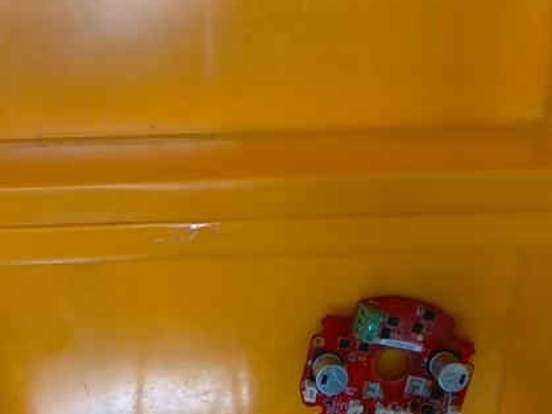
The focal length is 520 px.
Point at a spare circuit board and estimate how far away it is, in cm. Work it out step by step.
Pixel: (389, 375)
Opposite edges: (308, 357), (465, 395)
Apparent size = √((465 − 308)² + (395 − 357)²) = 162 px
Physical size ≈ 8.9 cm
Depth = focal length × physical size ÷ apparent size = 520 × 8.9 ÷ 162 = 28.6 cm
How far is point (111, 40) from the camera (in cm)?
22.3
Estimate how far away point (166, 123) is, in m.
0.236
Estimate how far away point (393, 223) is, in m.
0.187
